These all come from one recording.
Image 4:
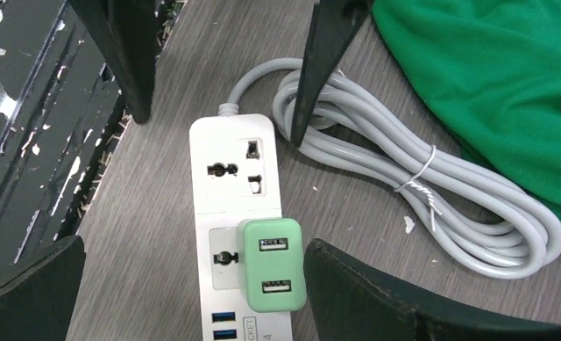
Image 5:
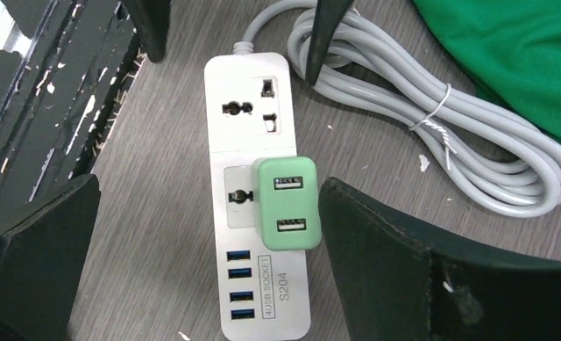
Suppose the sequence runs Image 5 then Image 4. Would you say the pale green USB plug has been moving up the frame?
no

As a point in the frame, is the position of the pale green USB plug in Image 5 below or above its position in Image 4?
above

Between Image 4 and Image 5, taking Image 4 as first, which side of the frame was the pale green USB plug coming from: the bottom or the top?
the bottom

